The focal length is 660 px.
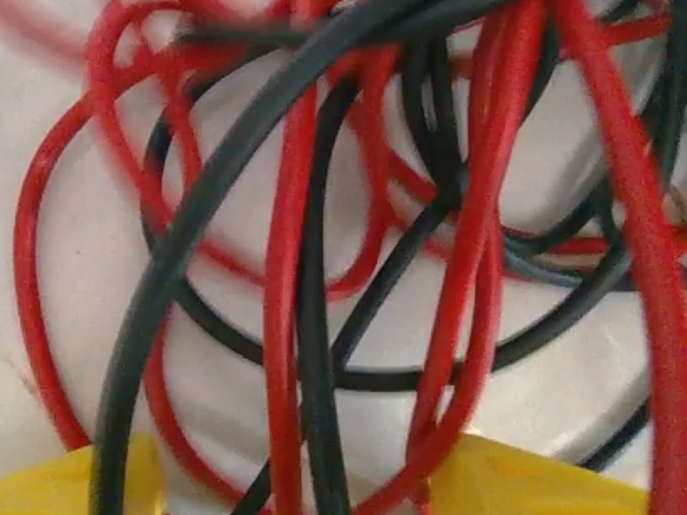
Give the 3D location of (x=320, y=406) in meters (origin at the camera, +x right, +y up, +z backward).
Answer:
(-0.003, -0.016, -0.072)

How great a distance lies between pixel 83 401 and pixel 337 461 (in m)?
0.044

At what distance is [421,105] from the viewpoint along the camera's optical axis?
10.1cm

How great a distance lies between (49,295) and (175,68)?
39 mm

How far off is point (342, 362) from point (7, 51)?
71 mm

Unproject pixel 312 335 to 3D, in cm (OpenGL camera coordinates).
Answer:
(-0.3, -0.8, -7.2)

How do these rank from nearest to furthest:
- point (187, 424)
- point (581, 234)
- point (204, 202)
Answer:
point (204, 202)
point (187, 424)
point (581, 234)

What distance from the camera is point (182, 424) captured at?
3.90 inches

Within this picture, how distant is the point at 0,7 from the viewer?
98 mm

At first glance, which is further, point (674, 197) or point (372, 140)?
point (674, 197)

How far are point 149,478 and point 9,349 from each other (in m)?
0.028

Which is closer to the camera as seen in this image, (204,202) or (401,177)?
(204,202)

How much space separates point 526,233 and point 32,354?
82 mm

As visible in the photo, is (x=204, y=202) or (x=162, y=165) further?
(x=162, y=165)

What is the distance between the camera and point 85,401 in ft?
0.313

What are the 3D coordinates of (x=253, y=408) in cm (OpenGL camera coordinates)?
(-1.4, -2.3, -10.2)

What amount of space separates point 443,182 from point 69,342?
0.061m

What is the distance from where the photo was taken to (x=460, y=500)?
0.085 meters

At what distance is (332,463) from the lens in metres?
0.071

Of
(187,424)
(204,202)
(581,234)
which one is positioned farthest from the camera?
(581,234)

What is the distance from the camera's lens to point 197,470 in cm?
9.7

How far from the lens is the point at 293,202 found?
7.3cm

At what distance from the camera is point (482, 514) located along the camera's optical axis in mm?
77
